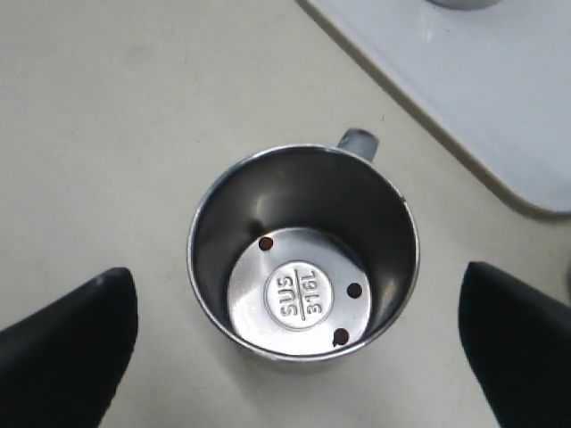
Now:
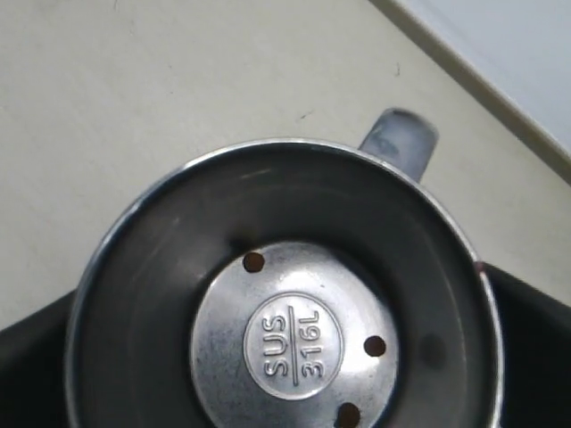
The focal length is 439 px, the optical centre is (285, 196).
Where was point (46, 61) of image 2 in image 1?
[130, 97]
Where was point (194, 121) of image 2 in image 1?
[236, 145]
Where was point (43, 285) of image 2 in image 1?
[126, 250]
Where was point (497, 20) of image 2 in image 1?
[453, 89]
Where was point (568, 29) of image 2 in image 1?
[503, 97]
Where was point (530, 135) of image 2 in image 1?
[472, 166]
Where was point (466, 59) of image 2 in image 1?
[430, 113]
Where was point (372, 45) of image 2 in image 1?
[365, 100]
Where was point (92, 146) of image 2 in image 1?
[163, 158]
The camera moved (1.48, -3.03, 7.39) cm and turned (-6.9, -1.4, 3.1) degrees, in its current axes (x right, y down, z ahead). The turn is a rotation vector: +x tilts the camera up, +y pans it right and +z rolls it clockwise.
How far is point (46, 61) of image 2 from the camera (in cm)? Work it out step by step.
In image 1: (130, 97)
Lens distortion: small
Corrected for the turn = (130, 97) rotated by (6.9, 1.4, -3.1) degrees = (130, 49)
Shift in x = 130 - 46 = 84 px
Pixels from centre = 130 - 285 = -155 px
Depth = (focal length * move right - pixels from centre * move ahead) / shift = (439 * 1.48 - (-155) * 7.39) / 84 = (649.72 - (-1145.45)) / 84 = 1795.17 / 84 = 21.4 cm
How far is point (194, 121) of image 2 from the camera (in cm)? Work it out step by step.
In image 1: (236, 145)
Lens distortion: small
Corrected for the turn = (236, 145) rotated by (6.9, 1.4, -3.1) degrees = (242, 93)
Shift in x = 242 - 194 = 48 px
Pixels from centre = 242 - 285 = -43 px
Depth = (focal length * move right - pixels from centre * move ahead) / shift = (439 * 1.48 - (-43) * 7.39) / 48 = (649.72 - (-317.77)) / 48 = 967.49 / 48 = 20.2 cm
